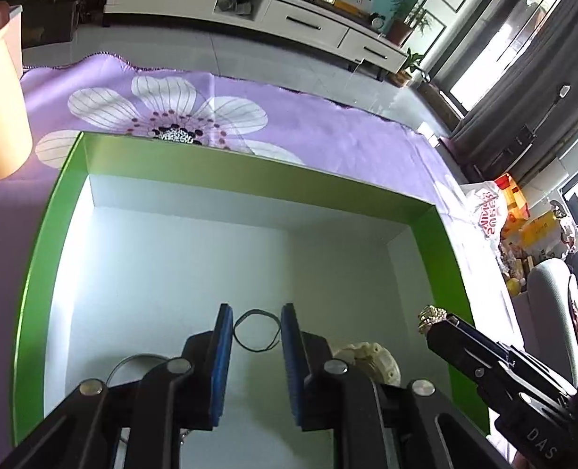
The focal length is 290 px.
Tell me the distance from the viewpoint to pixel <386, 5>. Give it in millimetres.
1576
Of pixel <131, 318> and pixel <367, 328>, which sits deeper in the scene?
pixel <367, 328>
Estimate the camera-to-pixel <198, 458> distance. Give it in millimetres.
127
